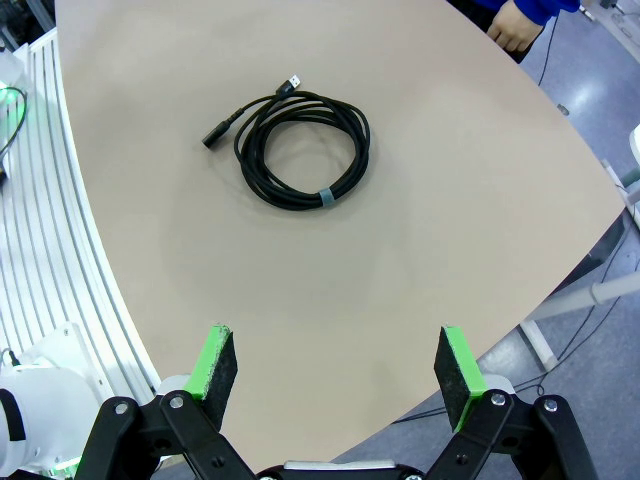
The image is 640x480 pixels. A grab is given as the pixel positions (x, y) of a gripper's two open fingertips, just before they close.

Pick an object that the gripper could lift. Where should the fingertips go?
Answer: [[245, 102], [284, 134]]

